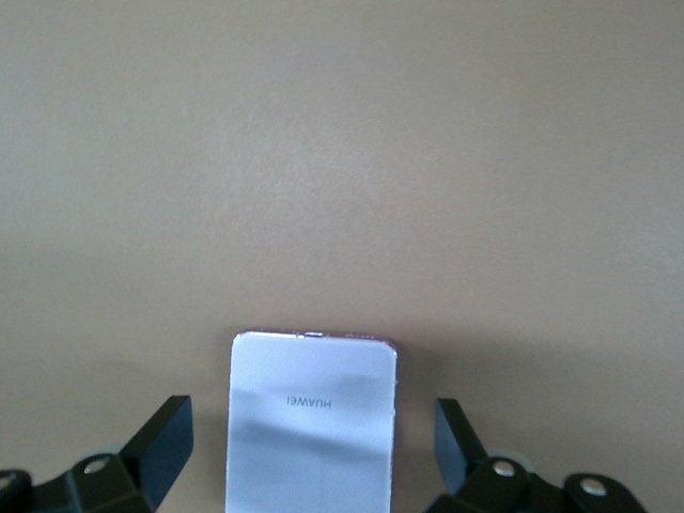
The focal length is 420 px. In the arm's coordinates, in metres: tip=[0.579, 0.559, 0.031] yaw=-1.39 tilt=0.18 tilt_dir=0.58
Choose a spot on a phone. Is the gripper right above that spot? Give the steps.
Phone: at (312, 392)
Spot straight below the gripper: (322, 395)
Error right in the picture ≈ -0.004 m
Error up in the picture ≈ 0.002 m
Picture right, in the arm's axes = (cos(yaw), sin(yaw)) = (cos(-1.39), sin(-1.39)) = (0.180, -0.984)
Picture up, in the arm's axes = (-sin(yaw), cos(yaw)) = (0.984, 0.180)
Move = error right × picture right + error up × picture up = -0.004 × (0.180, -0.984) + 0.002 × (0.984, 0.180) = (0.001, 0.004) m
Goal = tip + move = (0.579, 0.559) + (0.001, 0.004) = (0.580, 0.563) m
Length of the move = √(0.001² + 0.004²) = 0.004 m
Lined up (within 0.02 m)? 0.004 < 0.02, so yes
